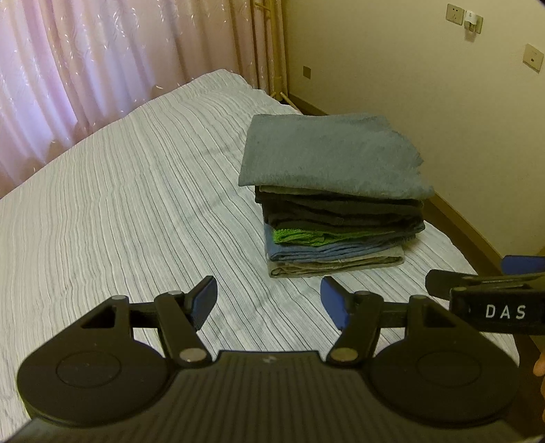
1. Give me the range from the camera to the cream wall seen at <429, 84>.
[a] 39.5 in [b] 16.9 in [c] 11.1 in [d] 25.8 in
[a] 39.5 in
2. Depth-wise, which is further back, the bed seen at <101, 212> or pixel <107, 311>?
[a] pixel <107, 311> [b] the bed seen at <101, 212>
[b] the bed seen at <101, 212>
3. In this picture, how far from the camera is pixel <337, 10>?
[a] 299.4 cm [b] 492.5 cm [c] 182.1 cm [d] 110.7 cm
[d] 110.7 cm
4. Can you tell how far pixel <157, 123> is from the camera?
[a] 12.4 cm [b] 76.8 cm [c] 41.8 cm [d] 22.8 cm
[b] 76.8 cm
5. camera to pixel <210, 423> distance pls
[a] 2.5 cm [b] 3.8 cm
[b] 3.8 cm
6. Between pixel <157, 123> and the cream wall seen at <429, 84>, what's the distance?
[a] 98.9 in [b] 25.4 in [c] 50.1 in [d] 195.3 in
[c] 50.1 in
